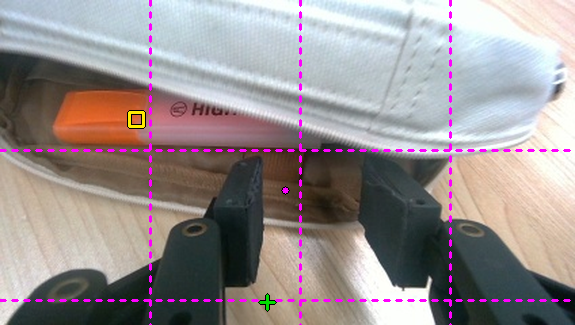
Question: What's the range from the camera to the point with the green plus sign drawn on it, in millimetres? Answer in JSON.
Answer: {"result_mm": 116}

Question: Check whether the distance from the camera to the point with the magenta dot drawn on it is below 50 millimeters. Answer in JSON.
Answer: {"result": false}

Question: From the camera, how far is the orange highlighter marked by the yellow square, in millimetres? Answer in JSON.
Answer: {"result_mm": 123}

